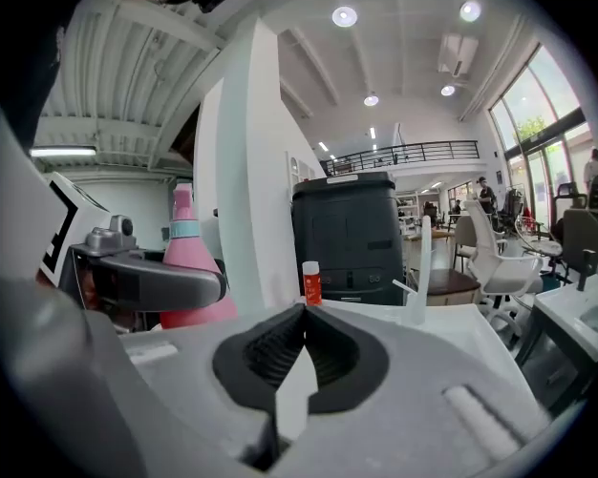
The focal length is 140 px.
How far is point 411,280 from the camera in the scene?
83.8 centimetres

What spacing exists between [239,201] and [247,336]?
48.6cm

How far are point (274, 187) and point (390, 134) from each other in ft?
22.829

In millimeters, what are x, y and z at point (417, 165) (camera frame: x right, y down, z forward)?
(4751, -2923, 4398)

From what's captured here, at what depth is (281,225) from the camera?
598mm

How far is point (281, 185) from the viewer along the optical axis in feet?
1.980

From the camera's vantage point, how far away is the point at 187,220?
114 mm

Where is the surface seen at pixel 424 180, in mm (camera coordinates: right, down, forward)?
(5357, -2465, 4729)

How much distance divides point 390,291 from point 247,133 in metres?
0.919

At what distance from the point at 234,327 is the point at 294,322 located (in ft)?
0.131

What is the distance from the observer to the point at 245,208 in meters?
0.465

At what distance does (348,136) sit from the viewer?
204.32 inches

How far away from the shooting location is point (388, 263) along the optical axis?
613 millimetres

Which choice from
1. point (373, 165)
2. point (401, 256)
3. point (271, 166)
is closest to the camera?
point (271, 166)

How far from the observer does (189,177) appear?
5.562 ft

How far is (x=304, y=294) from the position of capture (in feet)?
2.405

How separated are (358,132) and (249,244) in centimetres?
681.1

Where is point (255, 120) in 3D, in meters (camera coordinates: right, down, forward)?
(-0.170, -0.458, 0.453)

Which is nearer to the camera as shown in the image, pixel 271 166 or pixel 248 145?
pixel 248 145

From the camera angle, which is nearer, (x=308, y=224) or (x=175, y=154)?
(x=308, y=224)

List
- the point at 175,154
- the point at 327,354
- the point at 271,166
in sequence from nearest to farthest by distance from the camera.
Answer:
the point at 327,354 < the point at 271,166 < the point at 175,154

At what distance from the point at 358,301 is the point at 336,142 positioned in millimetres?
6832

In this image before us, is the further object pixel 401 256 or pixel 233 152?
pixel 401 256
